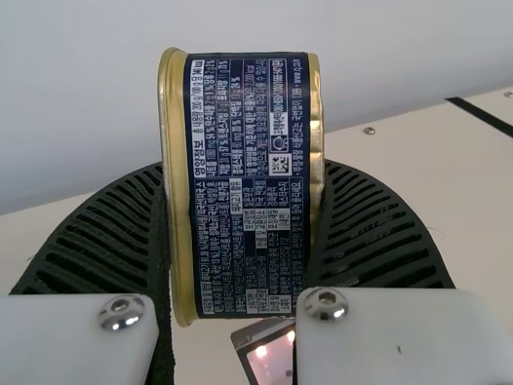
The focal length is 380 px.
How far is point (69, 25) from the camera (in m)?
0.36
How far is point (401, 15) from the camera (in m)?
0.50
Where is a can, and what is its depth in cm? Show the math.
Location: (241, 114)
Edge pixels: (237, 54), (254, 317)
Size in pixels = sqrt((254 - 237)^2 + (317 - 54)^2) = 264 px
Real size: about 8.0 cm
Depth = focal length * real size / size in pixels = 380 * 8.0 / 264 = 11.5 cm
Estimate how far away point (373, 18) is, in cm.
48.4
